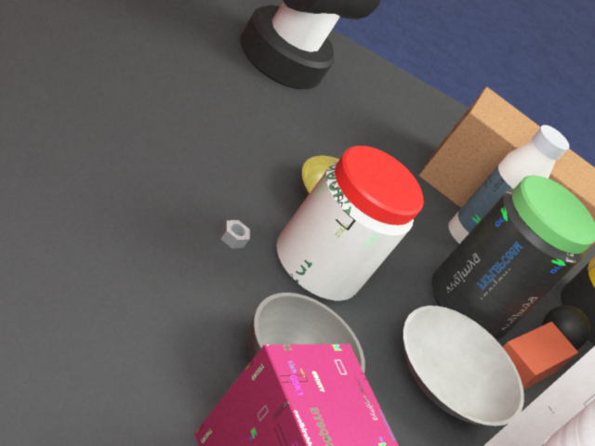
Operator: Of the surface at (517,105) and the nut at pixel (234,234), is the latter farther from the camera? (Y/N)
Robot: N
Operator: The block at pixel (539,353) and the bowl at pixel (462,367): distance? Give it in inches.
Robot: They're about 2.8 inches apart.
Operator: Guess how far the bowl at pixel (462,367) is from the lens. Give it in inches.
Robot: It's roughly 30.0 inches from the lens.
